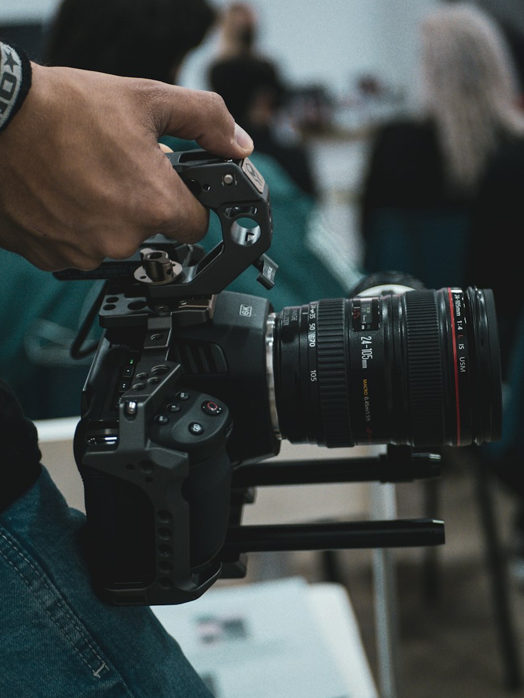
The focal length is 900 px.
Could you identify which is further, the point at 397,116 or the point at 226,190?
the point at 397,116

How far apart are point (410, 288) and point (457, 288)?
105 mm

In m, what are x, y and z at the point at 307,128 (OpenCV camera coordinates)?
(0.22, -1.04, 4.20)

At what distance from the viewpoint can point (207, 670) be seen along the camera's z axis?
111 cm

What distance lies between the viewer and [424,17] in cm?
242

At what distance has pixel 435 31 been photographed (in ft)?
7.59

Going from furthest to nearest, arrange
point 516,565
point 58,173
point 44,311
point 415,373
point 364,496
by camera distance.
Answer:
point 516,565 → point 44,311 → point 364,496 → point 415,373 → point 58,173

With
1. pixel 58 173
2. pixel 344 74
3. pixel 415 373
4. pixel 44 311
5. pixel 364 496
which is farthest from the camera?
pixel 344 74

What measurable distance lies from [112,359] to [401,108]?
3884 millimetres

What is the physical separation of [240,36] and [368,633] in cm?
227

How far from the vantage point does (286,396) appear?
675 millimetres

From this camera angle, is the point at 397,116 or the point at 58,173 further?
the point at 397,116

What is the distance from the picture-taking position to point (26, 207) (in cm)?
57

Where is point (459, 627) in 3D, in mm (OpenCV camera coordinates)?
(454, 640, 2085)

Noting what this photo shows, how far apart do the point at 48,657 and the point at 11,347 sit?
34.4 inches

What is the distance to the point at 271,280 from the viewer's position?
67 cm

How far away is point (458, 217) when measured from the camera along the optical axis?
2.21 m

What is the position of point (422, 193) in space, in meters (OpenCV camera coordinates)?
(0.42, -0.41, 2.36)

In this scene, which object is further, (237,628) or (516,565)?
(516,565)

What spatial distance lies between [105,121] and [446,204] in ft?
6.14

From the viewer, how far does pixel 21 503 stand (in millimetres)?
602

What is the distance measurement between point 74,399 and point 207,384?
2.62ft

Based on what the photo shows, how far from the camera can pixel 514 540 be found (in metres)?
2.34
